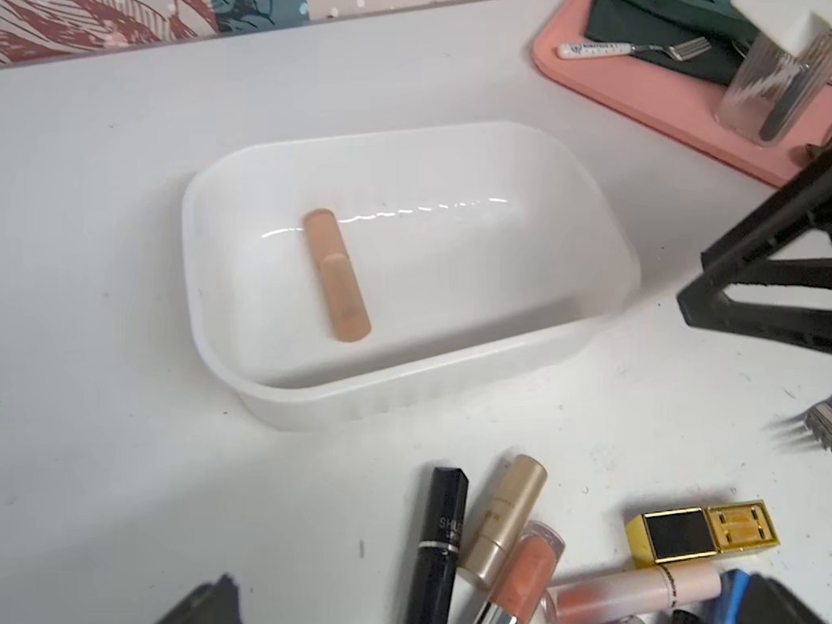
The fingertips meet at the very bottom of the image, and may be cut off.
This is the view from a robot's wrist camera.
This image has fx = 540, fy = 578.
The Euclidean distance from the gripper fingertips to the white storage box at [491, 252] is 31cm.
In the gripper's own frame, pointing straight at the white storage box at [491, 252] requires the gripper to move down.
